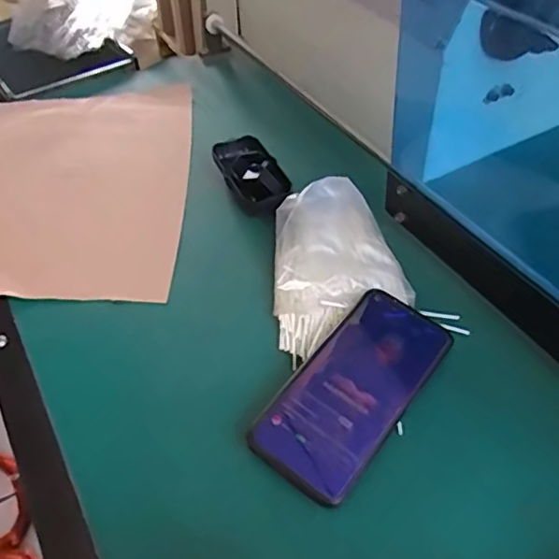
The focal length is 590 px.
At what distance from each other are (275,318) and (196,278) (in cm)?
8.7

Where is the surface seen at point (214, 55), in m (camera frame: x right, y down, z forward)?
(-0.092, -0.318, 0.843)

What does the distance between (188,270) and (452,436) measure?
26.2cm

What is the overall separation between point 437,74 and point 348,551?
39.6 centimetres

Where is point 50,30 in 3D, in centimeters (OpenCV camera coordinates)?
(-85.2, -92.5, 220.2)

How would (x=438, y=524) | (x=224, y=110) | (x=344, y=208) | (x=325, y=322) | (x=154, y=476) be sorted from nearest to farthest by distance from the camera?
(x=438, y=524)
(x=154, y=476)
(x=325, y=322)
(x=344, y=208)
(x=224, y=110)

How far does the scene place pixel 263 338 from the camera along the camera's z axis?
476mm

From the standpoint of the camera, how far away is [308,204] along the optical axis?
0.52 metres

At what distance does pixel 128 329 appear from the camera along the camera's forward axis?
1.608ft

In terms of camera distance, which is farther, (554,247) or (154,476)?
(554,247)

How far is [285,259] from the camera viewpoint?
51.4 cm

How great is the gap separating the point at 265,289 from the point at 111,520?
8.35 inches

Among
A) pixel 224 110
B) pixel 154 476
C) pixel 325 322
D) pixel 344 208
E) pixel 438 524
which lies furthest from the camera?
pixel 224 110

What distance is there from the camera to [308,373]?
1.396 ft

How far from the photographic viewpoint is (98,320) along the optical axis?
0.49 metres

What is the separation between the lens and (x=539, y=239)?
51.6cm

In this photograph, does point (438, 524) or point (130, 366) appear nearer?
point (438, 524)

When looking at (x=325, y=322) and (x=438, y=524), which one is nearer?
(x=438, y=524)

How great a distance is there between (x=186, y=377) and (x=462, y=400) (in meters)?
0.21

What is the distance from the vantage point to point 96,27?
2178mm

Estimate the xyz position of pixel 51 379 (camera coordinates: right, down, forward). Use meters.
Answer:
(-0.176, 0.078, 0.458)

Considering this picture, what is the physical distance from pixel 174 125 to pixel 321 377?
409 millimetres

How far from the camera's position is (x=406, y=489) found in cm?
39.0
